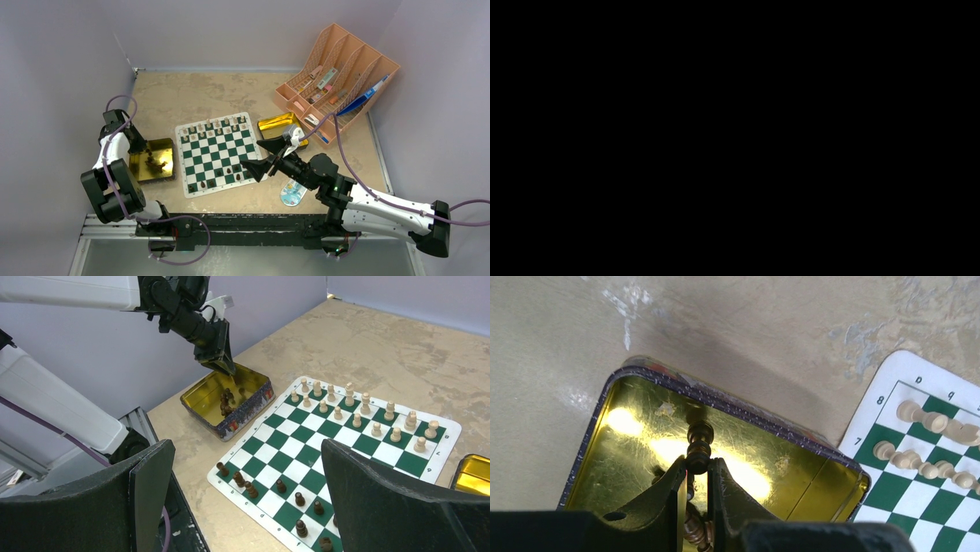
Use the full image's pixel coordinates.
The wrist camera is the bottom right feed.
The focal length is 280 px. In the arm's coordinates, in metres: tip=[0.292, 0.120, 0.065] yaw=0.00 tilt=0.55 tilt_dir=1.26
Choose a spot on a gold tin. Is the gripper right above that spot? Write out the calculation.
Gold tin: pixel (633, 427)
Going straight down, the gripper lands at: (702, 464)
Error right in the image ≈ -0.040 m
Error up in the image ≈ 0.004 m
Image right, in the arm's axes = (cos(yaw), sin(yaw)) = (cos(0.00), sin(0.00)) = (1.000, 0.000)
Image up, in the arm's axes = (-sin(yaw), cos(yaw)) = (0.000, 1.000)
Move = error right × image right + error up × image up = -0.040 × (1.000, 0.000) + 0.004 × (0.000, 1.000) = (-0.040, 0.004) m
Goal = tip + move = (0.292, 0.120) + (-0.040, 0.004) = (0.252, 0.124) m
Distance to move = √((-0.040)² + 0.004²) = 0.040 m
Lined up (within 0.02 m)? 0.040 ≥ 0.02, so no
